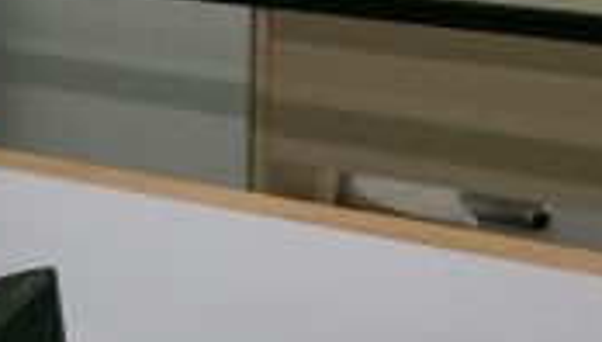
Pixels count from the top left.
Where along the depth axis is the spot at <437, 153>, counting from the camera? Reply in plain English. About 4.7 feet from the camera.
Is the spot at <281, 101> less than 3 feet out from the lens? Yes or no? no
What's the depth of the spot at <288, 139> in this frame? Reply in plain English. It's about 5.1 feet away.
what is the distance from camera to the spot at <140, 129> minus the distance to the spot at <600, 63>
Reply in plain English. 1.1 feet farther.
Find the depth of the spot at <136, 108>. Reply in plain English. 5.3 feet.
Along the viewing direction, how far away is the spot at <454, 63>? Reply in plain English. 4.5 feet from the camera.
